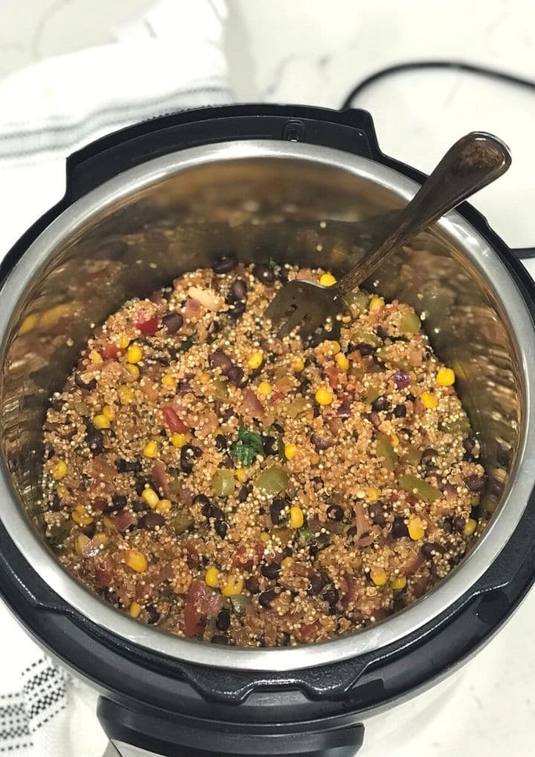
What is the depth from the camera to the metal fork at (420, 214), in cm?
43.6
